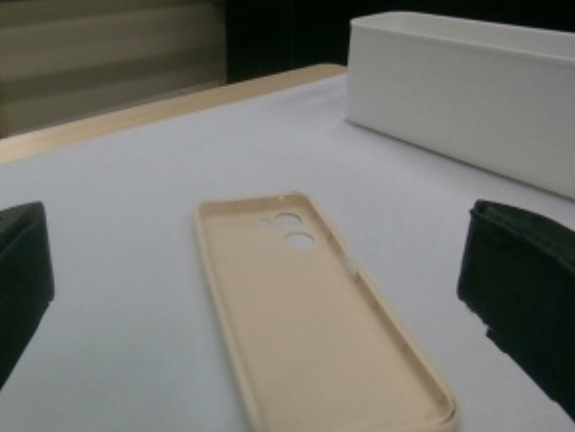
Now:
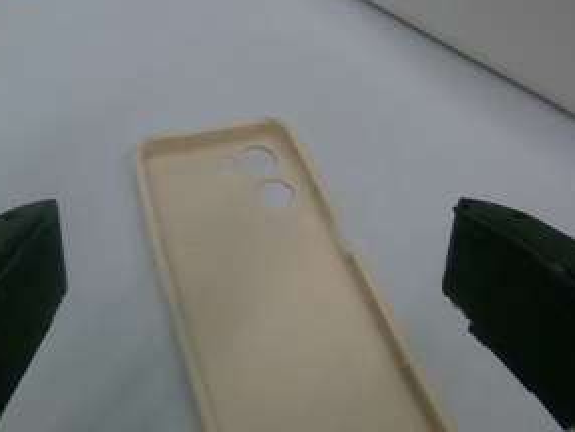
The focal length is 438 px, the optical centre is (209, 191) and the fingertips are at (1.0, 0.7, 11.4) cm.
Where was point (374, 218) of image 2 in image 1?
[381, 256]
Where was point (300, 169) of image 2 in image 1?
[319, 225]
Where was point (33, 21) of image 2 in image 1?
[123, 149]
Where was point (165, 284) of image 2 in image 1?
[215, 297]
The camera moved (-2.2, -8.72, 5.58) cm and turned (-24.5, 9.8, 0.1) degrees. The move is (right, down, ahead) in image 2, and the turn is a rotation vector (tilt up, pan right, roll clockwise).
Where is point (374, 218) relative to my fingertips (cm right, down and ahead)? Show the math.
In image 1: (381, 256)
Lens distortion: small
Without the rotation = (381, 256) rotated by (24.5, -9.8, -0.1) degrees = (302, 66)
Parallax in y = 66 - 218 = -152 px
Pixels from centre = 66 - 191 = -125 px
Depth = (focal length * move down - pixels from centre * move ahead) / parallax = (438 * (-8.72) - (-125) * 5.58) / (-152) = (-3819.36 - (-697.5)) / (-152) = -3121.86 / (-152) = 20.5 cm
Right of the camera = (x - centre x) * depth / focal length = (374 - 209) * 20.5 / 438 = 7.7 cm
Down from the camera = (y - centre y) * depth / focal length = (218 - 191) * 20.5 / 438 = 1.3 cm
Offset = (right, down, depth) - fingertips = (7.7, 1.3, 20.5) - (1.0, 0.7, 11.4) = (6.7, 0.6, 9.1) cm
Between the fingers? no
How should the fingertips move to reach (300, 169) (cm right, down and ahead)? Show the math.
In image 1: (319, 225)
Lens distortion: small
Without the rotation = (319, 225) rotated by (24.5, -9.8, -0.1) degrees = (245, 32)
Parallax in y = 32 - 169 = -137 px
Pixels from centre = 32 - 191 = -159 px
Depth = (focal length * move down - pixels from centre * move ahead) / parallax = (438 * (-8.72) - (-159) * 5.58) / (-137) = (-3819.36 - (-887.22)) / (-137) = -2932.14 / (-137) = 21.4 cm
Right of the camera = (x - centre x) * depth / focal length = (300 - 209) * 21.4 / 438 = 4.4 cm
Down from the camera = (y - centre y) * depth / focal length = (169 - 191) * 21.4 / 438 = -1.1 cm
Offset = (right, down, depth) - fingertips = (4.4, -1.1, 21.4) - (1.0, 0.7, 11.4) = (3.4, -1.8, 10.0) cm
Between the fingers? no
